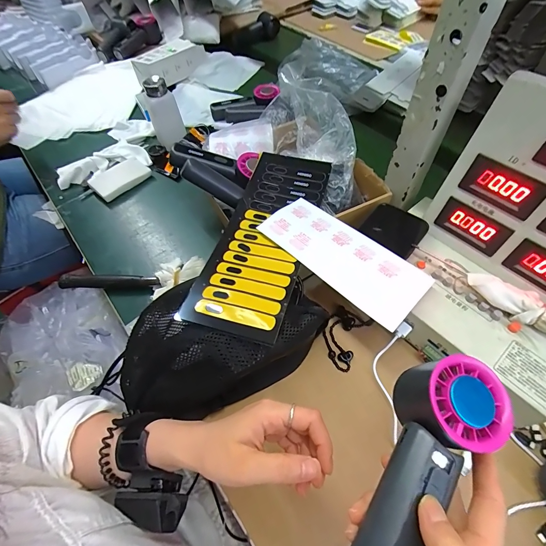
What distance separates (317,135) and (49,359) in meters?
0.724

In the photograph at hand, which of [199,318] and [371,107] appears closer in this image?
[199,318]

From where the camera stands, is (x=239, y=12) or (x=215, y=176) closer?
(x=215, y=176)

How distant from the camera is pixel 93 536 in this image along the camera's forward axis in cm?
22.3

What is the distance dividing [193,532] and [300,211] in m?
0.442

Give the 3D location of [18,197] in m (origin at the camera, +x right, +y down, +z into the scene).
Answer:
(-0.616, -0.183, 0.754)

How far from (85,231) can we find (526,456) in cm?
67.3

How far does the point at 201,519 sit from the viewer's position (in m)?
0.415

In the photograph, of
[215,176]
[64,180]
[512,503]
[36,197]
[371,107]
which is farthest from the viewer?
[36,197]

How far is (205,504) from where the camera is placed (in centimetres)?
43.1

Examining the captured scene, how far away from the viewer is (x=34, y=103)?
75.6 cm

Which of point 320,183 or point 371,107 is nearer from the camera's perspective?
point 320,183

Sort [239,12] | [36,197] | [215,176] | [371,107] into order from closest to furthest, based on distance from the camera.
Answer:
[215,176], [371,107], [36,197], [239,12]

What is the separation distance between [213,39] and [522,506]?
118.3cm

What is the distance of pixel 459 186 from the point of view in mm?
362

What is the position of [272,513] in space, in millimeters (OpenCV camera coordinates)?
(0, 265, 344)

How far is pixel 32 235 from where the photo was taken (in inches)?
28.24

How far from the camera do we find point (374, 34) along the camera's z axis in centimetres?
91.6

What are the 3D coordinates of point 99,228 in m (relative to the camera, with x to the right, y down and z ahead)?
(-0.299, -0.077, 0.535)

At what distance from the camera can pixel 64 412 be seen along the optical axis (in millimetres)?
319

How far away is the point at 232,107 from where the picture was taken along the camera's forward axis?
27.04 inches

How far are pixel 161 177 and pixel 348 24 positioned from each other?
33.51 inches

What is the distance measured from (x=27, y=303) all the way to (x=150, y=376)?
588mm
